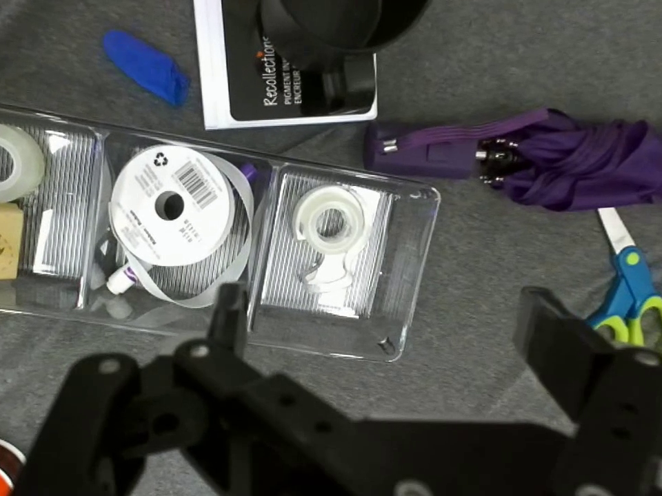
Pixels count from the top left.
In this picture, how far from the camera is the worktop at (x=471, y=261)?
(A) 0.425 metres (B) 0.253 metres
A
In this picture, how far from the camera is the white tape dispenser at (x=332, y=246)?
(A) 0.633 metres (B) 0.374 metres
B
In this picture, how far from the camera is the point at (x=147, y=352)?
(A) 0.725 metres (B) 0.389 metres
B
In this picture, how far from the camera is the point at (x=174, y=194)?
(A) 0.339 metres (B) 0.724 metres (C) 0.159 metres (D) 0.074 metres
A
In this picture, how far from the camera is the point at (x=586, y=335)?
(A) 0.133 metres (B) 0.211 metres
A
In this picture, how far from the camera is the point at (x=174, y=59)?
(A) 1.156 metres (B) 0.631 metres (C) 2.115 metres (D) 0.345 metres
D
